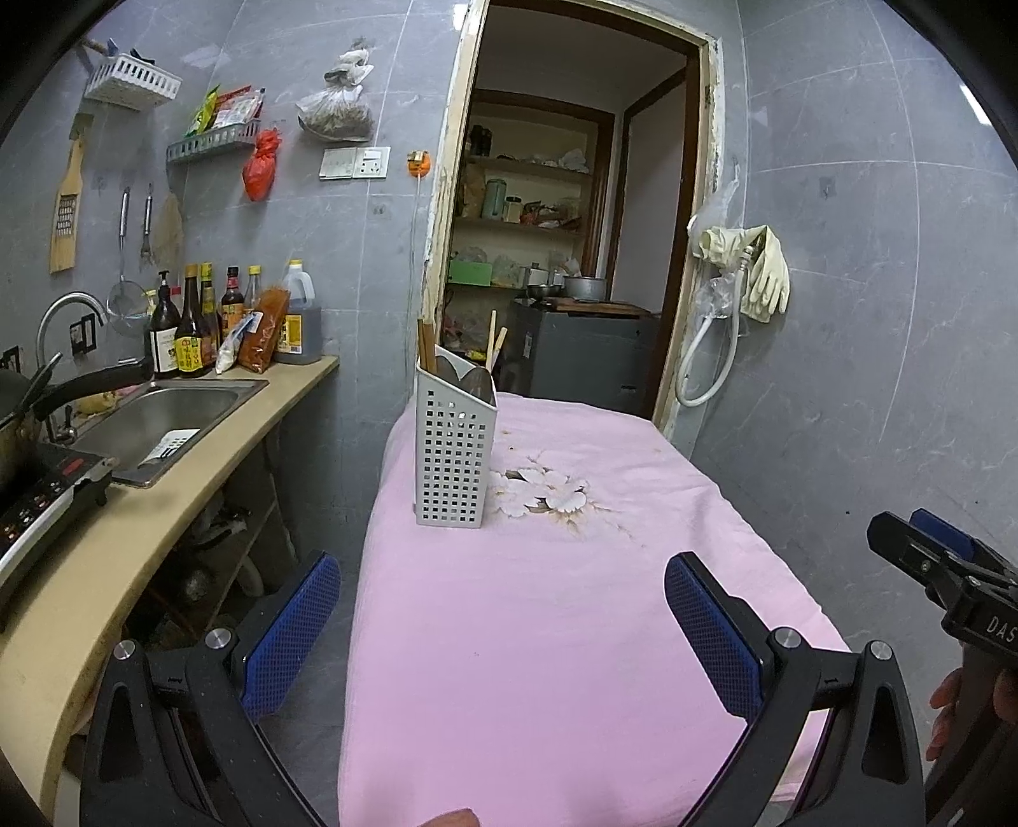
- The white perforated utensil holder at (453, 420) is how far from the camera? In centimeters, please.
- 35.1 cm
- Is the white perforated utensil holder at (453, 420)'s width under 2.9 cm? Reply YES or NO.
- NO
